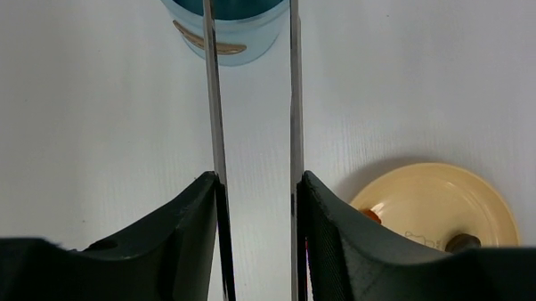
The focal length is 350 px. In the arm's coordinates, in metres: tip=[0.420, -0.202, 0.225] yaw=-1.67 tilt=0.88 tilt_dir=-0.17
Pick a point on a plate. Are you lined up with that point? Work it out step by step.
Plate: pixel (430, 203)
Spot straight below the gripper: (242, 156)
Gap right in the image: about 0.196 m
Gap up in the image: about -0.052 m
Image right, in the arm's axes = (cos(yaw), sin(yaw)) = (cos(-1.67), sin(-1.67)) = (-0.099, -0.995)
Image up, in the arm's axes = (-sin(yaw), cos(yaw)) = (0.995, -0.099)
Move = gap right * image right + gap up * image up = 0.196 * (-0.099, -0.995) + (-0.052) * (0.995, -0.099) = (-0.071, -0.190) m
New position = tip + move = (0.420, -0.202) + (-0.071, -0.190) = (0.349, -0.392) m
Distance to move = sqrt((-0.071)^2 + (-0.190)^2) = 0.203 m
Lined up (within 0.02 m)? 0.203 >= 0.02, so no
